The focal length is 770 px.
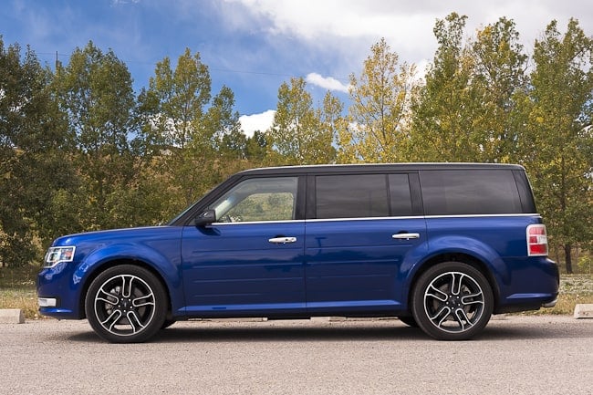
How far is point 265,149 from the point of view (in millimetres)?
52156

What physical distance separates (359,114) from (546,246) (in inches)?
1130

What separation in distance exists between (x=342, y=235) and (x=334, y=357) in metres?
1.46

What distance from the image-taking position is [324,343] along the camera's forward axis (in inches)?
307

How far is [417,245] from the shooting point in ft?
26.0

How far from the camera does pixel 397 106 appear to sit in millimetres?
35719

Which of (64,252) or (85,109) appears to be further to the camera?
(85,109)

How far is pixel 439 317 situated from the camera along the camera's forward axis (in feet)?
26.1

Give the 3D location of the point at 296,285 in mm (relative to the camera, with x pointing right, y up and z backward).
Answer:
(5, -895, -7820)

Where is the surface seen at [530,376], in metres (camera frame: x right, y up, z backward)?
(1.79, -1.37, -5.87)

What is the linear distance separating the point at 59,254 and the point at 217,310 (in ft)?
5.95

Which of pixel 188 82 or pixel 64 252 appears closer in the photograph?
pixel 64 252

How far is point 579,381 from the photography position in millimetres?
5668

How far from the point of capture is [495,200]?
818 cm

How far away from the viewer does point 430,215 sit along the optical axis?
8094mm

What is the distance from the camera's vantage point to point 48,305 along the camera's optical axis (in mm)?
8094

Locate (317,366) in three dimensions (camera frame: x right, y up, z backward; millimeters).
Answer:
(178, -1398, -6336)

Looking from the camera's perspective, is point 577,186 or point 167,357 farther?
point 577,186

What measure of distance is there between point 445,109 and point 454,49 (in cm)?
576

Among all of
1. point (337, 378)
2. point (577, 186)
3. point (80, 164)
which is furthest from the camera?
point (80, 164)

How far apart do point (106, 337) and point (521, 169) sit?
4.77m

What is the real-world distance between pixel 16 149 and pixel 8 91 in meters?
2.71

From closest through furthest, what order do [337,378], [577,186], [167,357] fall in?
[337,378] < [167,357] < [577,186]
